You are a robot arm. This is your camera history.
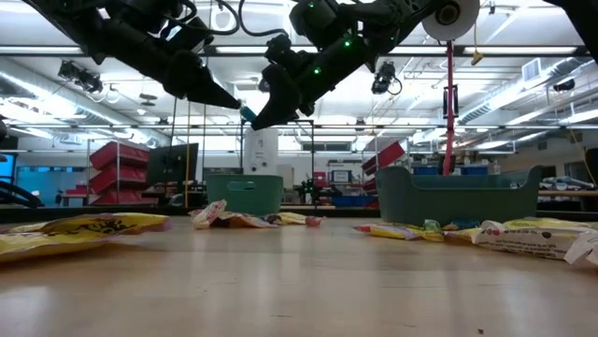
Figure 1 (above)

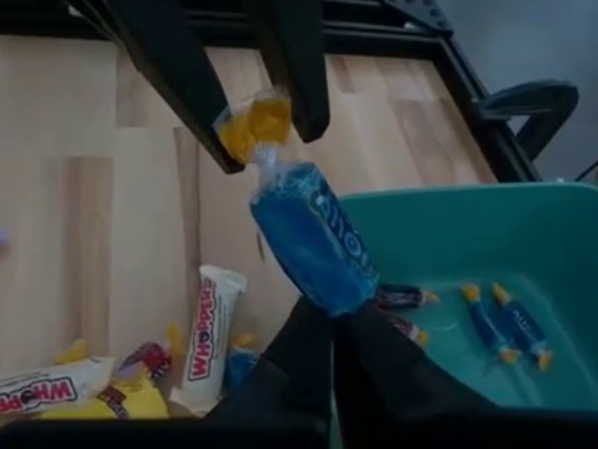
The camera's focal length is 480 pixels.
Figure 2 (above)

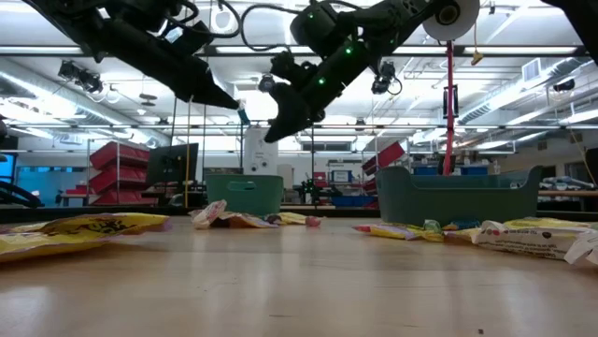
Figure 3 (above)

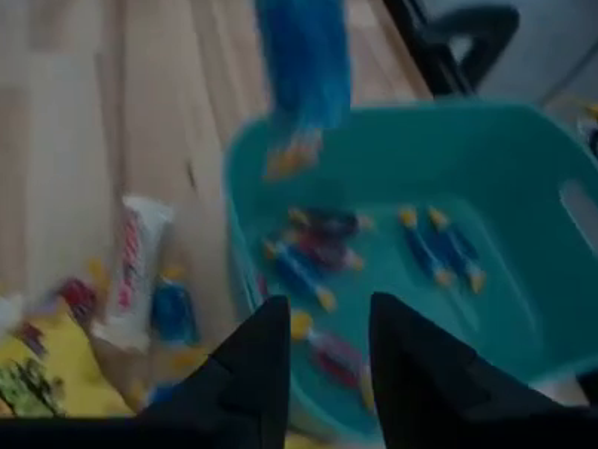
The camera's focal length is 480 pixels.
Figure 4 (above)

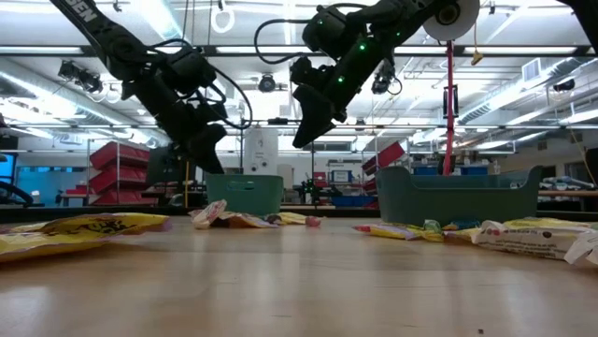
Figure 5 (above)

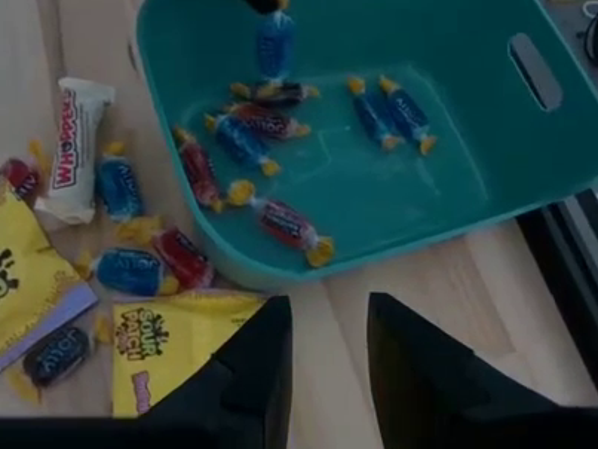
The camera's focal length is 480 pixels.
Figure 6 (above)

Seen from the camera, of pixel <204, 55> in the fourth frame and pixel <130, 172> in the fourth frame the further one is pixel <204, 55> in the fourth frame.
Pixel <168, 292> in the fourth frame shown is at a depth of 23.6 centimeters.
